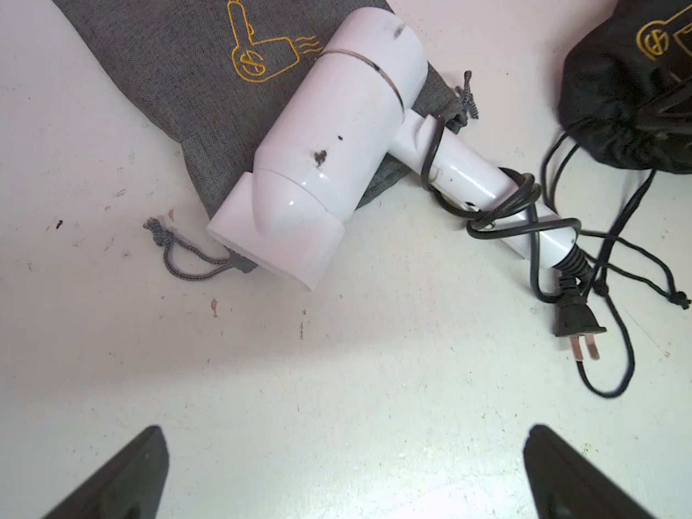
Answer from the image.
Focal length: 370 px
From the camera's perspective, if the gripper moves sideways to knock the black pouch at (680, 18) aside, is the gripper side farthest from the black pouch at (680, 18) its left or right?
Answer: Left.
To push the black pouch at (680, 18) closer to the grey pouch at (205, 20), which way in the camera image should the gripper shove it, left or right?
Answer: Left.
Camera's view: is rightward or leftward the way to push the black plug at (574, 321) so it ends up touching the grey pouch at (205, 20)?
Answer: Leftward.
